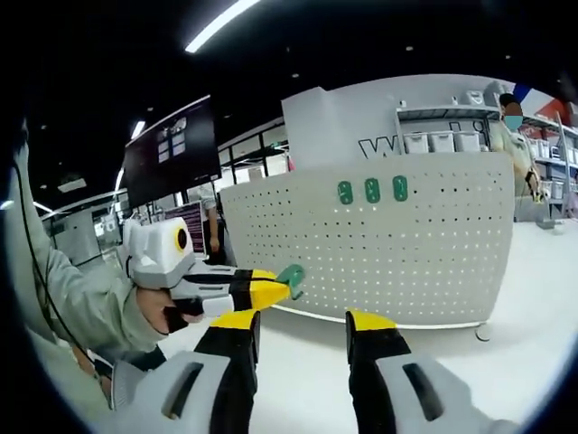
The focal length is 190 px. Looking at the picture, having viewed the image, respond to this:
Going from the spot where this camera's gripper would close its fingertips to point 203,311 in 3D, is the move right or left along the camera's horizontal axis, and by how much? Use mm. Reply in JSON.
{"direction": "left", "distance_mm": 106}

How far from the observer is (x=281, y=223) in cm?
43.9

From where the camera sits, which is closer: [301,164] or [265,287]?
[265,287]

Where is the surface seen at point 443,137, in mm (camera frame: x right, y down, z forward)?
(1580, -930, 1515)

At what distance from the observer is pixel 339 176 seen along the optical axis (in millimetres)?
343

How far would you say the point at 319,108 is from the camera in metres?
2.517

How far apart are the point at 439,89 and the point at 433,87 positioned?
0.101 metres

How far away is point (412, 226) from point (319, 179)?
0.644ft

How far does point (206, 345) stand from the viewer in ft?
0.203

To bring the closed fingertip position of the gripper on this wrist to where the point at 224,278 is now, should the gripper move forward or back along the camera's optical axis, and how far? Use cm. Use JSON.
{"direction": "forward", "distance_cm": 7.2}

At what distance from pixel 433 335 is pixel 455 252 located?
19.5 cm

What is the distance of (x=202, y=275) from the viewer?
0.649 ft

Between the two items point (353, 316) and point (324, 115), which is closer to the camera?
point (353, 316)

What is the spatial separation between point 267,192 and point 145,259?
321 mm

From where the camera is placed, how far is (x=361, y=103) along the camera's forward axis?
233.4 cm

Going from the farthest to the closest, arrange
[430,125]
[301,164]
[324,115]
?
1. [301,164]
2. [324,115]
3. [430,125]

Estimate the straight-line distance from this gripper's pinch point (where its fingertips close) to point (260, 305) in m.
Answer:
0.079

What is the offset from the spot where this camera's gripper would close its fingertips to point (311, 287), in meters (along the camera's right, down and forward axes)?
(0.015, 0.104, 0.318)

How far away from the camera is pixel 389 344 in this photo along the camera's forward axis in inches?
2.40

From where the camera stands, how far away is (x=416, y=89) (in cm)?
185.3

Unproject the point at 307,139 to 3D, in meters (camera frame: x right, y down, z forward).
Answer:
(0.108, -1.256, 2.723)

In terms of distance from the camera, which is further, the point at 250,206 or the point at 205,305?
the point at 250,206

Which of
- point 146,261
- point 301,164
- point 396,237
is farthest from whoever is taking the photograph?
point 301,164

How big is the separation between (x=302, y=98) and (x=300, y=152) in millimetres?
921

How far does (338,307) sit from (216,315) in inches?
13.20

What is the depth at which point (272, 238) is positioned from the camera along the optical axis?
0.465m

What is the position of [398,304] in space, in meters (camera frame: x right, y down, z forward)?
(0.209, 0.174, 0.343)
